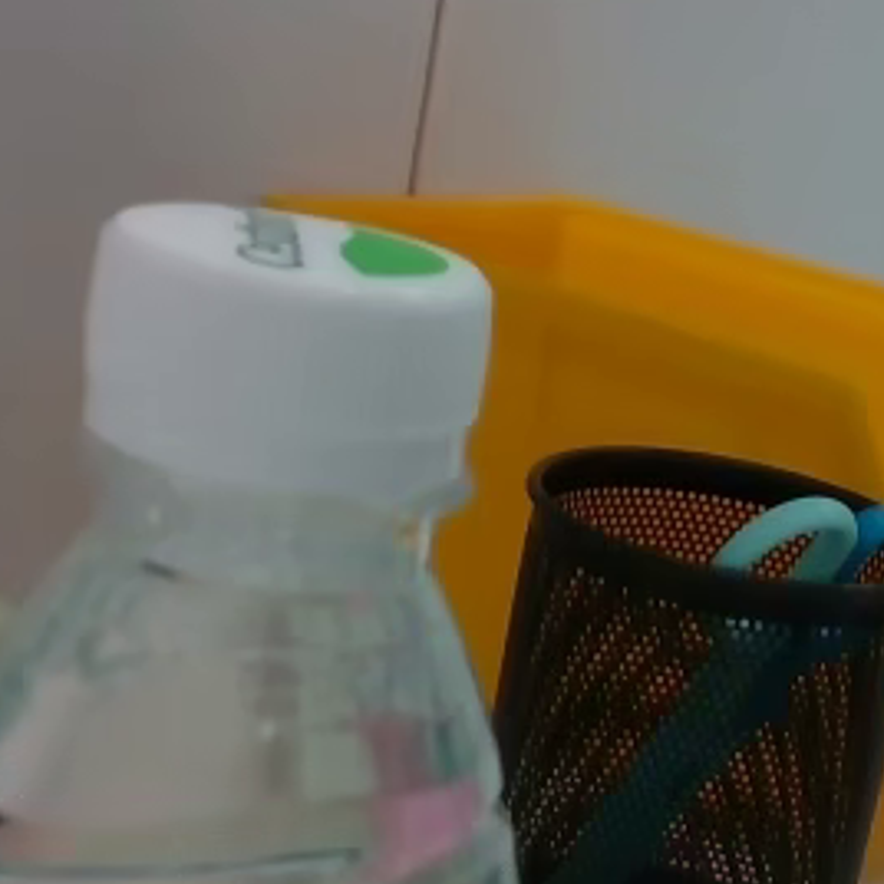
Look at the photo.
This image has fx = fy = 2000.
The real-world width of the bottle cap is close to 3.1 cm.
Between the bottle cap and the yellow bin, the one more in the foreground is the bottle cap.
